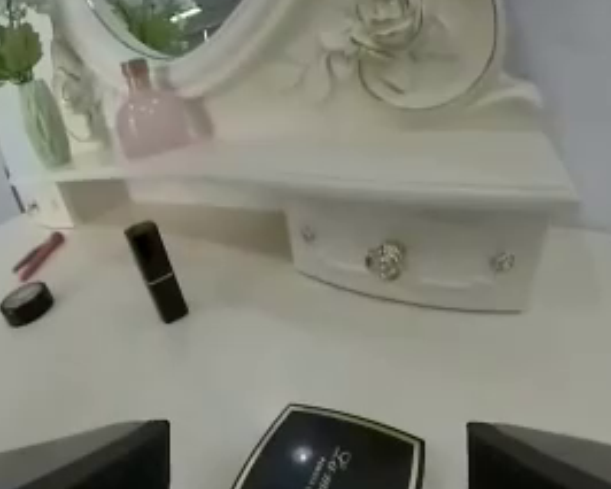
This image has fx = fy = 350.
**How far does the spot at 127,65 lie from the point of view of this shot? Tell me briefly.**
33.0 cm.

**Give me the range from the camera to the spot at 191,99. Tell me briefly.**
About 36.7 cm.

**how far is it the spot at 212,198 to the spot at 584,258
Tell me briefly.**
My estimate is 39.5 cm.

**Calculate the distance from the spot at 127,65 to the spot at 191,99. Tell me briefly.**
Roughly 8.0 cm.

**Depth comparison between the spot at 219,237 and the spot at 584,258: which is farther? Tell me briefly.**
Farther: the spot at 219,237

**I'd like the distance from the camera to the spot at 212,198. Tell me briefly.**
42.3 cm or so.

